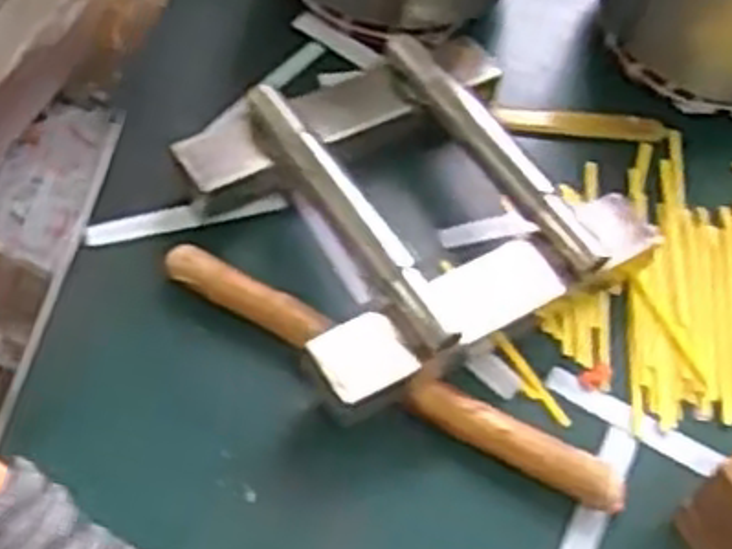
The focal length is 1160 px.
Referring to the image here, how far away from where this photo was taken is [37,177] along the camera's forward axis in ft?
4.083

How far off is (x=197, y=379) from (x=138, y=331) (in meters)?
0.043

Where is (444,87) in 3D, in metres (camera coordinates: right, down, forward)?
(0.043, -0.102, 0.625)

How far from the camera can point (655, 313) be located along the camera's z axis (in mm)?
621

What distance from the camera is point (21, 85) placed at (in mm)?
1097

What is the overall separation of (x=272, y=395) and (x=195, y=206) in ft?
0.382

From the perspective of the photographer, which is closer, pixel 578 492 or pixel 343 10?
pixel 578 492

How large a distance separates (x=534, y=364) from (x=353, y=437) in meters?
0.103

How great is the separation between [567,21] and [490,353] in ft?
0.824

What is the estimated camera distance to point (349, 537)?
54.9 centimetres

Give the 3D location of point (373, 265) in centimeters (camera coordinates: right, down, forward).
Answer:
(0.3, -0.5, 56.3)

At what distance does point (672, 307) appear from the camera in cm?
62.5

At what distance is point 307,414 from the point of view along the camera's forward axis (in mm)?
577

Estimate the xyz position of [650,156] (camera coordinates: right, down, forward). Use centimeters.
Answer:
(16.7, -6.9, 68.3)

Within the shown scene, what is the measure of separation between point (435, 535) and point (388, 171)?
0.229m

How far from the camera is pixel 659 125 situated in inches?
26.98

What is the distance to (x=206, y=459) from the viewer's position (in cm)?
56.7

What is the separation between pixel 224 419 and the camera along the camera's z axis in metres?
0.575

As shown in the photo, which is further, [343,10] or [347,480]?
[343,10]

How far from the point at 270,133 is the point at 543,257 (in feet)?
0.515
